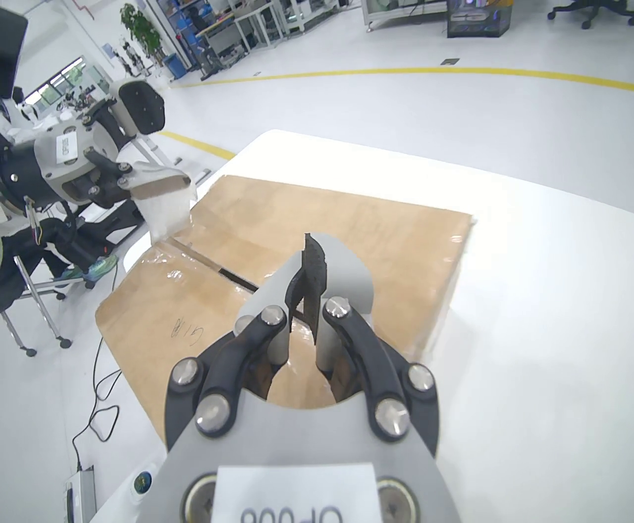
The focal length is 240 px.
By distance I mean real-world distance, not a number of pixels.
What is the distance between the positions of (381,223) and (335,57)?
11.032 feet

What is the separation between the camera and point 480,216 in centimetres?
33.6

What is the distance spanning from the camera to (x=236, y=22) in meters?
3.844

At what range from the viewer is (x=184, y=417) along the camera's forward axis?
6.1 cm

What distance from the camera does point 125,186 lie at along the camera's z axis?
0.645 ft

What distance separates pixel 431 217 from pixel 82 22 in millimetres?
7724

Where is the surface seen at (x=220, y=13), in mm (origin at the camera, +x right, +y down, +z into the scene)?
(-1579, -4345, 3939)

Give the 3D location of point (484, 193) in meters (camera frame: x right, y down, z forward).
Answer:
(0.269, -0.096, 0.354)

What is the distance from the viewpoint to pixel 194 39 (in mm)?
4254

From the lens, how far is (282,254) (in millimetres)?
205

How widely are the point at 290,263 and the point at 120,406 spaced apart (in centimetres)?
152.2

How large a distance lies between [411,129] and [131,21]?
6608 millimetres

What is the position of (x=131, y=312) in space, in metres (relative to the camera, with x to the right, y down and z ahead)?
(-0.182, 0.058, 0.239)

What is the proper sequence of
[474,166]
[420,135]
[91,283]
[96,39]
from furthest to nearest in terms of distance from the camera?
[96,39], [91,283], [420,135], [474,166]

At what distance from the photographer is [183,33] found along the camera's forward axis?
4267mm

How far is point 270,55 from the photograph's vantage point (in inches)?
146.41

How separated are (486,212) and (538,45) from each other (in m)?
2.371

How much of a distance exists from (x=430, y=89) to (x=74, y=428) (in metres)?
2.984

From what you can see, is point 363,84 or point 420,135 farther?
point 363,84

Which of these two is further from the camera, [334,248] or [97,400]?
[97,400]

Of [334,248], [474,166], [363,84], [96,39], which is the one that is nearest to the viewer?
[334,248]

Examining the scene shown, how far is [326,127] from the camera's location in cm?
185.8

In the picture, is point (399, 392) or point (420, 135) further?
point (420, 135)
